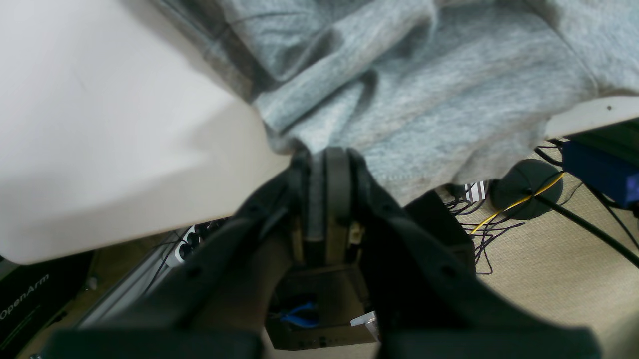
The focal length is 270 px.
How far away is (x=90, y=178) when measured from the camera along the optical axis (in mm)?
197

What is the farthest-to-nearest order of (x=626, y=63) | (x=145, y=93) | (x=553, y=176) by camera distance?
(x=553, y=176)
(x=145, y=93)
(x=626, y=63)

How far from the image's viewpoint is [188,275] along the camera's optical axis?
0.203ft

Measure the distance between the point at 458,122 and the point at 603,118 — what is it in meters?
0.091

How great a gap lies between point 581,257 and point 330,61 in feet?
4.668

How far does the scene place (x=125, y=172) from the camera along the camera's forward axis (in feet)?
0.628

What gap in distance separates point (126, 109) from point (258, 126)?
0.289 feet

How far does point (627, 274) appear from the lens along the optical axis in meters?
1.064

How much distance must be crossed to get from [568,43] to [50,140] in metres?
0.316

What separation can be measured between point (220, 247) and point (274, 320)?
61.4 centimetres

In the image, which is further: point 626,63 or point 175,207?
point 175,207

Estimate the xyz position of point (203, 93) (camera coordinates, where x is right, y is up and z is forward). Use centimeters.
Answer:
(-7.4, 5.4, 16.5)

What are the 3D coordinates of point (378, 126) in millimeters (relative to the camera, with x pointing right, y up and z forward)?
(25, 27, 129)

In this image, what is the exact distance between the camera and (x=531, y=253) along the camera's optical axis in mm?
1069

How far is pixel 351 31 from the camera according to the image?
119mm

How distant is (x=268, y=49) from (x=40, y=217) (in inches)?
9.44

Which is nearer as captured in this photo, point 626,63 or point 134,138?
point 626,63

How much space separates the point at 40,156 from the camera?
196 millimetres

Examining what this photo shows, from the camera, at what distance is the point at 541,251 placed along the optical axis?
106.2 cm

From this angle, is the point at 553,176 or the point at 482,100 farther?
the point at 553,176

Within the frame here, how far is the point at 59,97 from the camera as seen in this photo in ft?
0.579

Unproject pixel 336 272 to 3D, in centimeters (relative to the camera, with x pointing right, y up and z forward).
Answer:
(2.4, -18.3, 55.0)

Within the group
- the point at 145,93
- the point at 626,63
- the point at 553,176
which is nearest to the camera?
the point at 626,63
